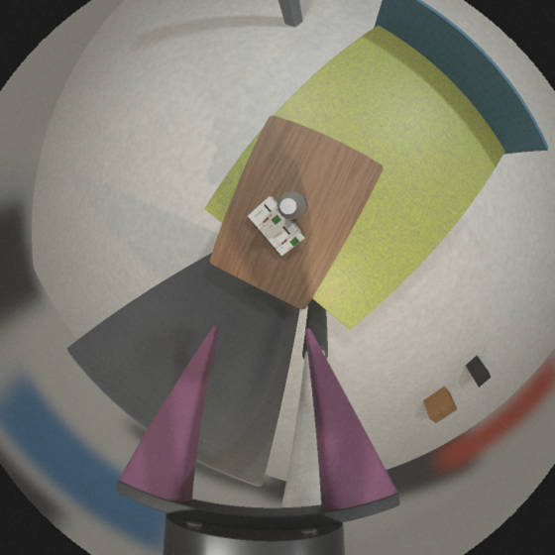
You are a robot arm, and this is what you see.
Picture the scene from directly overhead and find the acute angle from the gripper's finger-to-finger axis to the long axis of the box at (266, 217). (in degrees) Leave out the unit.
47
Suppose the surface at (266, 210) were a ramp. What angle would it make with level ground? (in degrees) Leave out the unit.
0
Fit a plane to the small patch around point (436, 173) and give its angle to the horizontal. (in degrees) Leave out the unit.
0
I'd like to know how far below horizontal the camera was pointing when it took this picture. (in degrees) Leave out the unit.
66
